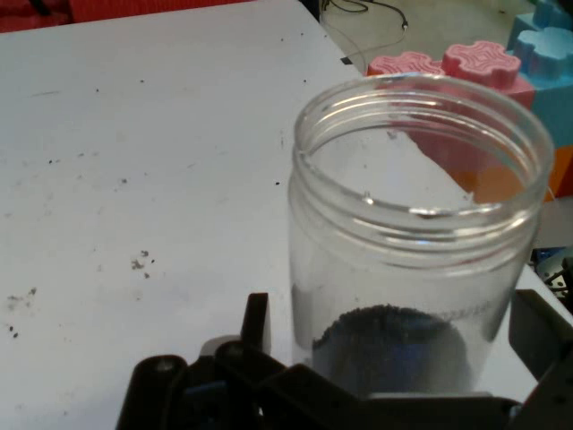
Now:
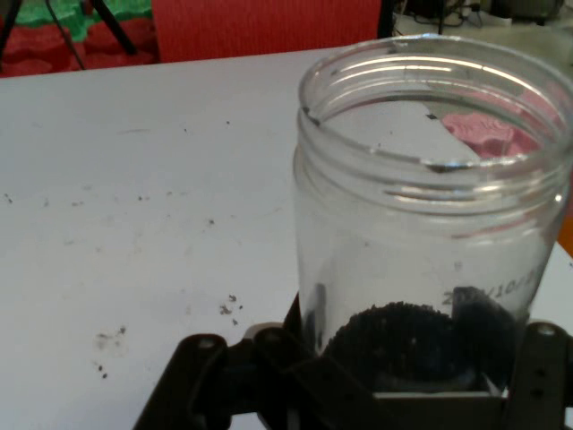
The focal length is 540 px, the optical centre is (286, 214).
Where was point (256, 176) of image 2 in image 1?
[171, 134]
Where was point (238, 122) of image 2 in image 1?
[153, 80]
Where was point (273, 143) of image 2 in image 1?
[189, 100]
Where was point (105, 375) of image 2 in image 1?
[16, 335]
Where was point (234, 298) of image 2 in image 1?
[146, 253]
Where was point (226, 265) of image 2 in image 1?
[138, 222]
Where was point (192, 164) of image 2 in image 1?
[105, 124]
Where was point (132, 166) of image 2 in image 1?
[41, 129]
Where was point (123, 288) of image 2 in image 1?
[33, 251]
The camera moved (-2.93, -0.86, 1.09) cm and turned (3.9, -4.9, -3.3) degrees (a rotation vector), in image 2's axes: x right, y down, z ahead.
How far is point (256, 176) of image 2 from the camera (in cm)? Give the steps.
Same point in image 1: (171, 134)
Lens distortion: small
Corrected for the turn = (171, 134) rotated by (-3.9, 4.9, 3.3) degrees = (223, 167)
Disparity in x = 223 - 256 = -33 px
Pixels from centre = 223 - 286 = -63 px
Depth = (focal length * move right - pixels from centre * move ahead) / disparity = (540 * (-2.93) - (-63) * 1.09) / (-33) = (-1582.2 - (-68.67)) / (-33) = -1513.53 / (-33) = 45.9 cm
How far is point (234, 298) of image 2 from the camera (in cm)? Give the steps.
Same point in image 1: (146, 253)
Lens distortion: small
Corrected for the turn = (146, 253) rotated by (-3.9, 4.9, 3.3) degrees = (191, 282)
Disparity in x = 191 - 234 = -43 px
Pixels from centre = 191 - 286 = -95 px
Depth = (focal length * move right - pixels from centre * move ahead) / disparity = (540 * (-2.93) - (-95) * 1.09) / (-43) = (-1582.2 - (-103.55)) / (-43) = -1478.65 / (-43) = 34.4 cm
